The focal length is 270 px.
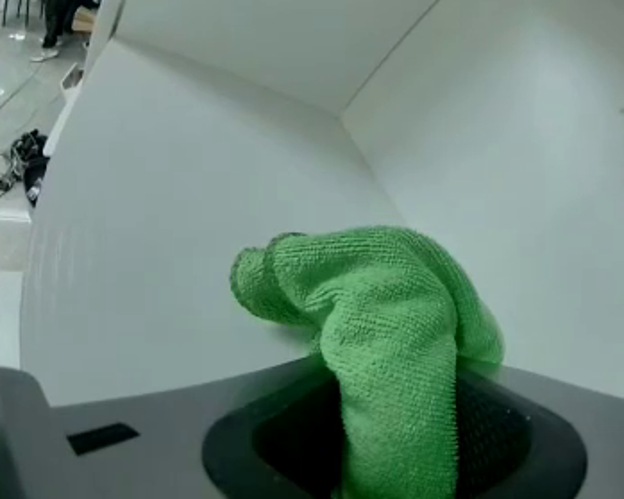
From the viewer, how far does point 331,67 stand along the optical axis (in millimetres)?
249

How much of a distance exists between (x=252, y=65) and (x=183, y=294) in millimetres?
215

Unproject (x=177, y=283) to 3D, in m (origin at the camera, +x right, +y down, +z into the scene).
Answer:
(-0.059, 0.015, 0.121)

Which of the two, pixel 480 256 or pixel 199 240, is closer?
pixel 199 240

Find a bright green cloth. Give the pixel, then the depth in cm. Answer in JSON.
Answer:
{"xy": [376, 337], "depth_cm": 8.1}

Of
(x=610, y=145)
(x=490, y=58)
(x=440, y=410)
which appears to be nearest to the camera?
(x=440, y=410)

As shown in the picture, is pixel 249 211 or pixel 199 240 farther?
pixel 249 211

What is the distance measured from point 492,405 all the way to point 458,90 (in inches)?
9.34

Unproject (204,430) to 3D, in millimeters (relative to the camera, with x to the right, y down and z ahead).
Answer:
(-25, 38, 55)

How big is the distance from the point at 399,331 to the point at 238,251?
0.316ft

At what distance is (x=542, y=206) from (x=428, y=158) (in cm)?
10.9

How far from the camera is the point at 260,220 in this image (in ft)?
0.544

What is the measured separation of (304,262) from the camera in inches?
3.92

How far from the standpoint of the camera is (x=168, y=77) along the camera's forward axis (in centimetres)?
18.5

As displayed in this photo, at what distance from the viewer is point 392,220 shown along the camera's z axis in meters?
0.229

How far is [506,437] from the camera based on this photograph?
0.175 feet

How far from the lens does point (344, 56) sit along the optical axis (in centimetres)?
24.0

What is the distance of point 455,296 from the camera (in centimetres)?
9.0
